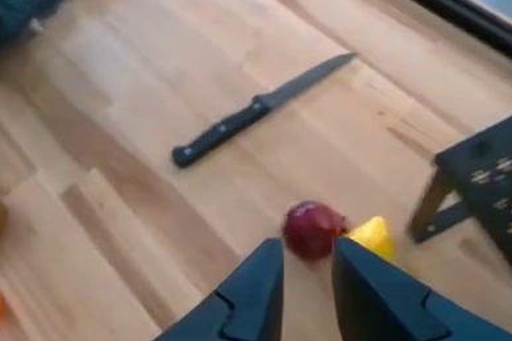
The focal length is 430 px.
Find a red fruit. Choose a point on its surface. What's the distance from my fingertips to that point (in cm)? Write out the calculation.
Where the fingertips would meet: at (314, 252), depth ~ 10.9 cm
Red fruit: at (315, 224), depth ~ 33.2 cm
Forward = object depth - fingertip depth = 33.2 - 10.9 = 22.3 cm
Right of the fingertips ~ 2.2 cm
Down from the fingertips ~ 1.6 cm
Distance = sqrt(forward**2 + right**2 + down**2) = sqrt(22.3**2 + 2.2**2 + 1.6**2) = 22.5 cm
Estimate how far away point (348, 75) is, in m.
0.43
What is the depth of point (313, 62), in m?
0.44
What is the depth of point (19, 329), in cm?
36.3
